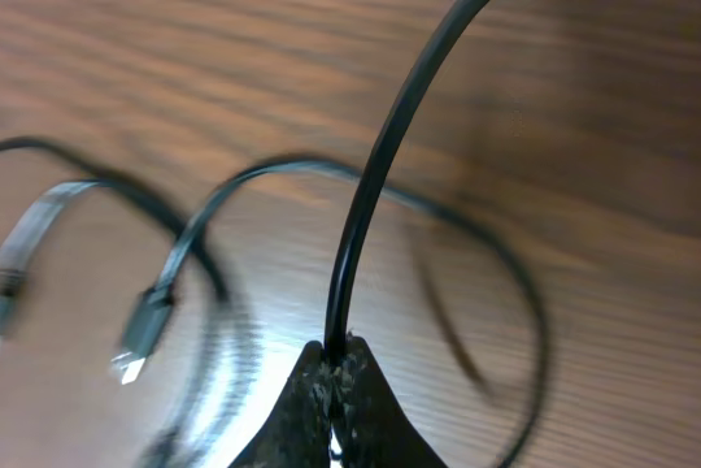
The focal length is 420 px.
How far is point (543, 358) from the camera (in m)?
0.16
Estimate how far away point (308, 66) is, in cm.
17.3
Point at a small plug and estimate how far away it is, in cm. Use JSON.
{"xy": [155, 307], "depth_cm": 18.4}
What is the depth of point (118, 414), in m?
0.19
